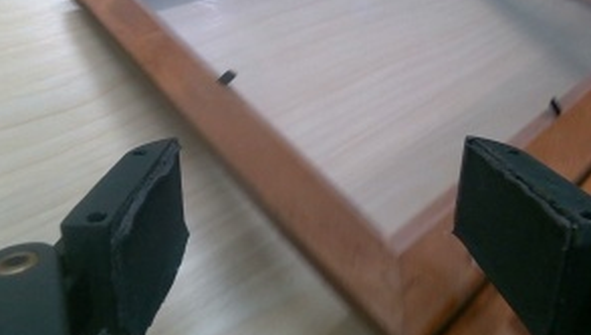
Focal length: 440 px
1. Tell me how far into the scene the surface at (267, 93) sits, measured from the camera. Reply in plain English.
Around 19.4 cm.
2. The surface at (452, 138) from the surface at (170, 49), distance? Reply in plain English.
Roughly 13.5 cm in a straight line.
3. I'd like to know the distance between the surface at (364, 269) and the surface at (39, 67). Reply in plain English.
The distance is about 15.2 cm.
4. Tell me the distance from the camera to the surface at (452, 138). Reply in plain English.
21.1 cm from the camera.
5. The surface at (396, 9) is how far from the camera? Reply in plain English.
About 25.6 cm.
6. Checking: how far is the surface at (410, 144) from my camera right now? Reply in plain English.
The camera is 20.2 cm from the surface at (410, 144).
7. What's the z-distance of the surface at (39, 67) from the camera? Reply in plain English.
The depth is 16.9 cm.
